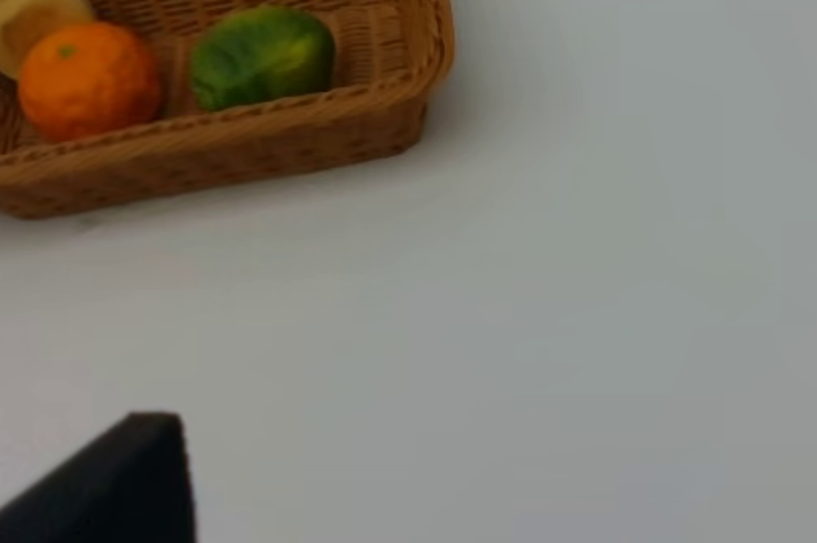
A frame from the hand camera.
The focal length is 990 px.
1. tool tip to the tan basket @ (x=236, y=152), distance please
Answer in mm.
Distance from the claw tips to the tan basket is estimated at 432 mm.
